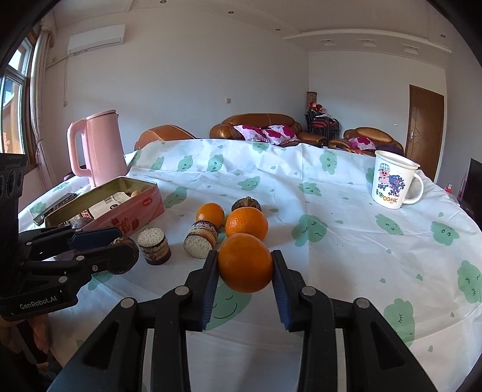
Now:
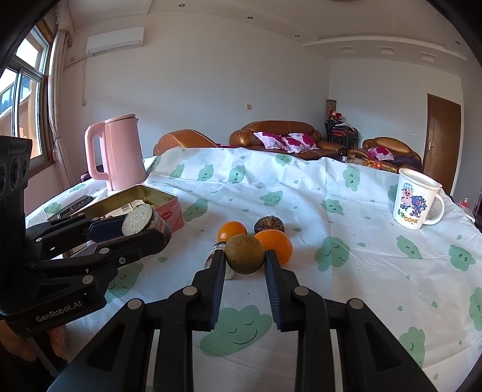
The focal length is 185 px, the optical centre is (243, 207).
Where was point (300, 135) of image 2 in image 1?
[281, 127]
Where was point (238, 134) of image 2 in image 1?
[218, 128]
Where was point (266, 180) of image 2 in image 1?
[244, 167]
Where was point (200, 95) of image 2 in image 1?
[180, 90]
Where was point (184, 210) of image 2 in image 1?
[164, 198]
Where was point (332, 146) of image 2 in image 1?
[313, 137]
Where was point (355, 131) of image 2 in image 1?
[336, 121]
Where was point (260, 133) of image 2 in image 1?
[240, 126]
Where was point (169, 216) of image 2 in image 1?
[150, 203]
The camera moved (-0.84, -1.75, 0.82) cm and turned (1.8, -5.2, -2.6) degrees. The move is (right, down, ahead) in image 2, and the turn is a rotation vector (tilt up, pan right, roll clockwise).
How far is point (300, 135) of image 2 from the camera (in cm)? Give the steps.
Match in image 1: (281, 127)
Lens distortion: too large to triangulate
Depth by eye ≈ 294.4 cm
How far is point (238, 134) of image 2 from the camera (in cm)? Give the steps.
Match in image 1: (218, 128)
Lens distortion: too large to triangulate
Depth by eye ≈ 265.7 cm
